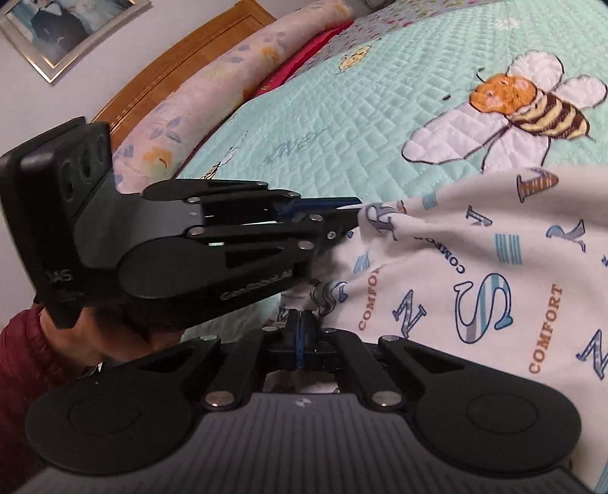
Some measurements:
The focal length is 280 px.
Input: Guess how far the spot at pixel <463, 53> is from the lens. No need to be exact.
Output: 8 in
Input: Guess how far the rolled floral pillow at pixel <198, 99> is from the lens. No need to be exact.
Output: 31 in
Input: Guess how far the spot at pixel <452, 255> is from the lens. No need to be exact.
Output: 4 in
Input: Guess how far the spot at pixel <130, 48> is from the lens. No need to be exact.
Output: 40 in
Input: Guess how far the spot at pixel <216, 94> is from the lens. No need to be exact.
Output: 32 in
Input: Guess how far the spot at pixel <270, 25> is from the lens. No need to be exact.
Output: 37 in
